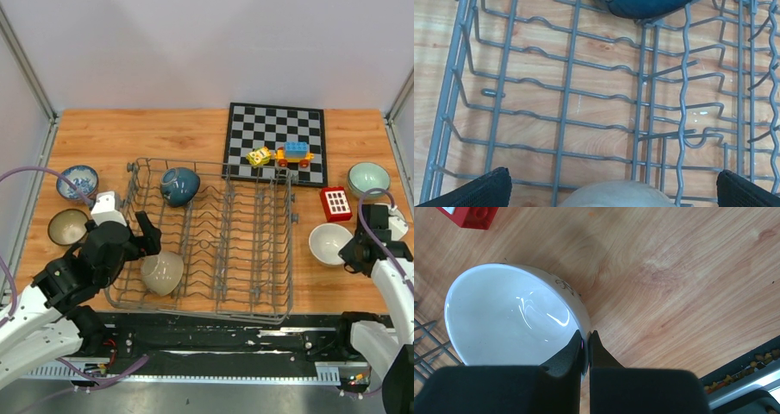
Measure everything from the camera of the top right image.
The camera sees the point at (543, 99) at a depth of 31.5 centimetres.
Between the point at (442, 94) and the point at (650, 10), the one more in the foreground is the point at (442, 94).
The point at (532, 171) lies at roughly 29.7 centimetres from the camera.
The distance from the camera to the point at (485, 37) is 31.4 centimetres.
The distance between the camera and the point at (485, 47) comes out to 31.2 centimetres.
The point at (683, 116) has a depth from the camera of 31.9 centimetres.
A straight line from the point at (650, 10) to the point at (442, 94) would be 18.1 centimetres long.
